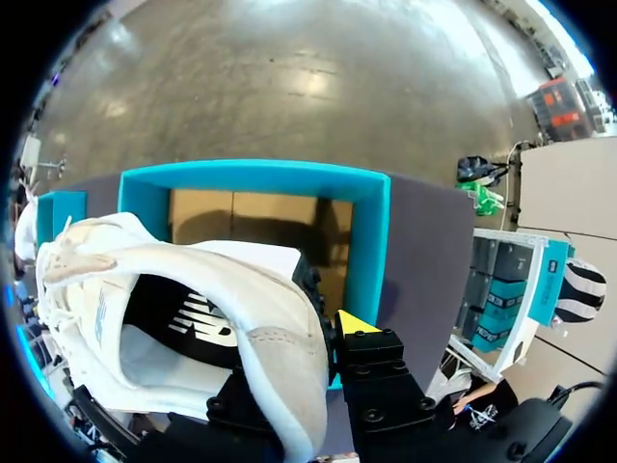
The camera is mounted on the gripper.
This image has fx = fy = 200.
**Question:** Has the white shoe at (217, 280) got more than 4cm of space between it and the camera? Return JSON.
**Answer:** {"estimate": true}

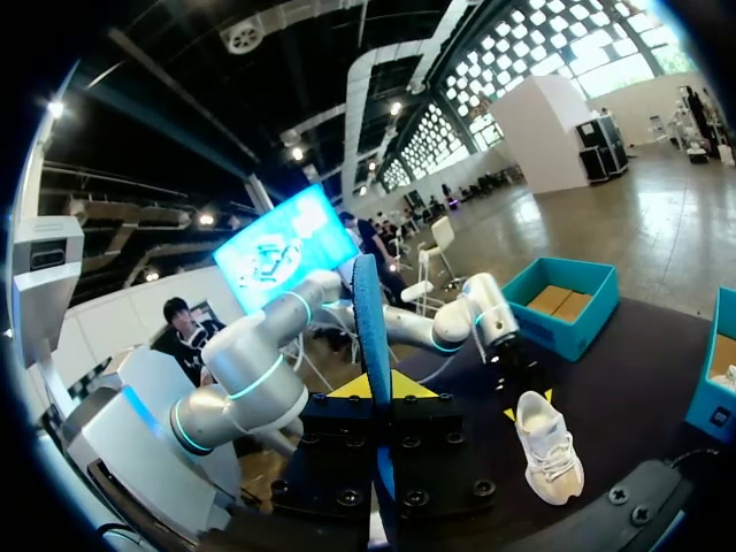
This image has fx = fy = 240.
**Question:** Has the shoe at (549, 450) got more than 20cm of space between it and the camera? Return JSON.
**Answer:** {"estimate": true}

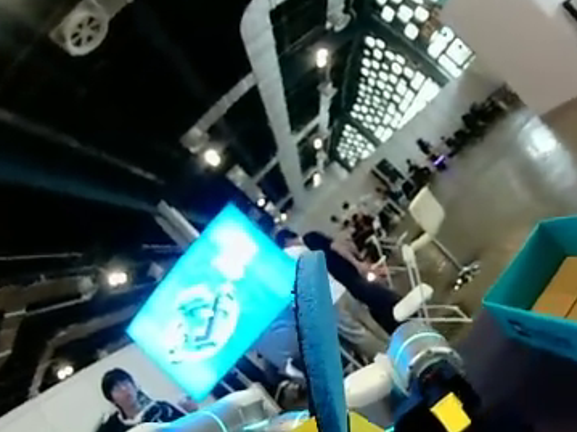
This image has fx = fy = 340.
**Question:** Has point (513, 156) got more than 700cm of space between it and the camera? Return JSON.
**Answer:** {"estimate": false}

